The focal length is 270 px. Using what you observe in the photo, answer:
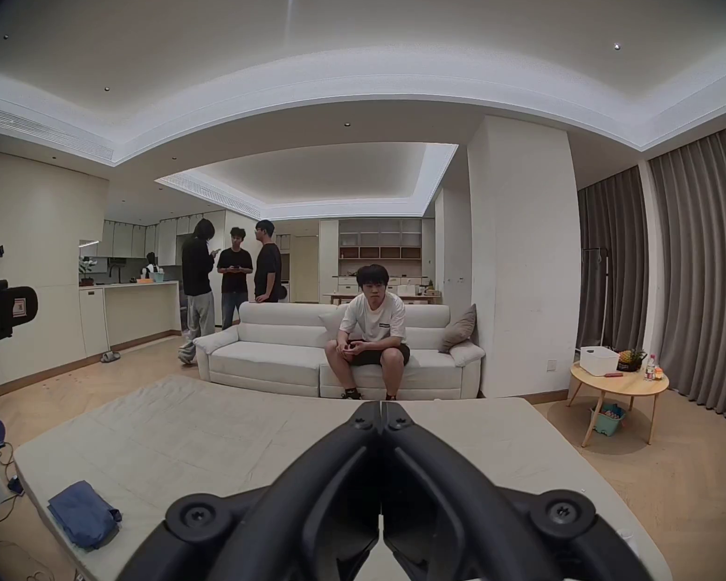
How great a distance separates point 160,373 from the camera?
236.9 cm

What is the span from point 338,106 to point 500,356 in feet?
7.566

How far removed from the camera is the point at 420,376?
6.548 ft

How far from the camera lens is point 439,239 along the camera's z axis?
4.143m

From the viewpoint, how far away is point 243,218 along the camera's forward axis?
551.5 cm

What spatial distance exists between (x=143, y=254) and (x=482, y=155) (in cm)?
755.7

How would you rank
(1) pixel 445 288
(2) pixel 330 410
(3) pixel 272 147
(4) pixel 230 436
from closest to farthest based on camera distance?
(4) pixel 230 436, (2) pixel 330 410, (3) pixel 272 147, (1) pixel 445 288

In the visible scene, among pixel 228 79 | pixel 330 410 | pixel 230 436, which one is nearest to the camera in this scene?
pixel 230 436

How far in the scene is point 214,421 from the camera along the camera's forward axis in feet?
2.967

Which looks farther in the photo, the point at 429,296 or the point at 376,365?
the point at 429,296

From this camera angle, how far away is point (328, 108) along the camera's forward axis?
1777 millimetres

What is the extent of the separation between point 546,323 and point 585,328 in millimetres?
2040

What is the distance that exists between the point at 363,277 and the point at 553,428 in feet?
4.784

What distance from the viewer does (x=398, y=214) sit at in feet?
18.569

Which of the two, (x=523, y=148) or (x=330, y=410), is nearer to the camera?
(x=330, y=410)

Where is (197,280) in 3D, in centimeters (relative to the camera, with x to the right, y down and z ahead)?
(-189.4, -11.8, 268.1)

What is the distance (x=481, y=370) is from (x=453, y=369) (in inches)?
9.93

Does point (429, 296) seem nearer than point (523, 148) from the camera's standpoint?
No

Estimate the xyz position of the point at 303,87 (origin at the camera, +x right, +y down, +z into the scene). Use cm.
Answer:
(-49.9, -163.6, 171.2)

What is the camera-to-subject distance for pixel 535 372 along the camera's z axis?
1775mm

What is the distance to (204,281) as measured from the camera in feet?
9.010

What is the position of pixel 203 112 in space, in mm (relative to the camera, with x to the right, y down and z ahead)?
(-1502, -1644, 1823)

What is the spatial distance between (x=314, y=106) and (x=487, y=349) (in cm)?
234.0
